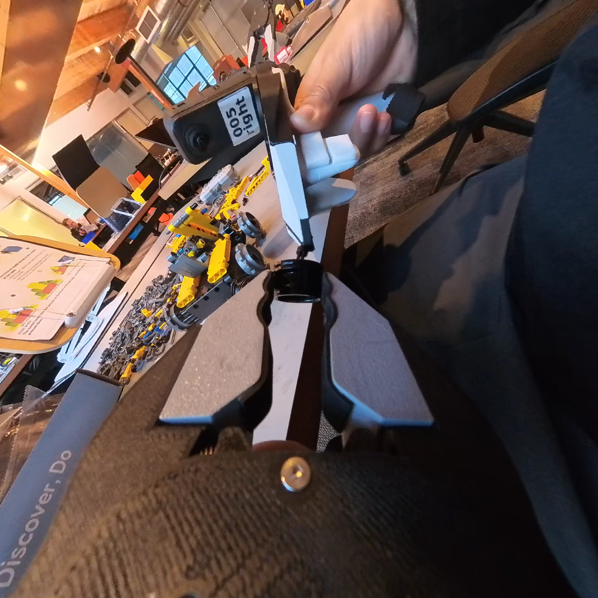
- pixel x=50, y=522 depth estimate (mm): 222
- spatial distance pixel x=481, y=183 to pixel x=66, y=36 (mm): 6003
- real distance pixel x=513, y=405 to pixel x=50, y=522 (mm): 388
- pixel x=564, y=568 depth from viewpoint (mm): 129
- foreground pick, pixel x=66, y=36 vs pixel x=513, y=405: pixel x=513, y=405
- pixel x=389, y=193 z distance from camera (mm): 1316
